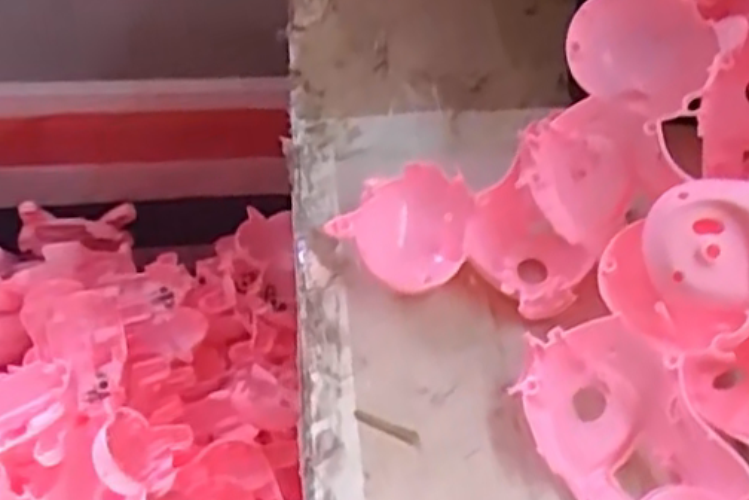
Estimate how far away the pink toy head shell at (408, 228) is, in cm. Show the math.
Edges: (459, 176), (373, 274)
Real span ≈ 6.7 cm
Span in the image = √((459 - 373)² + (274 - 176)²) = 130 px
Focal length ≈ 900 px
Depth = focal length · real span / span in the image = 900 · 6.7 / 130 = 46.4 cm
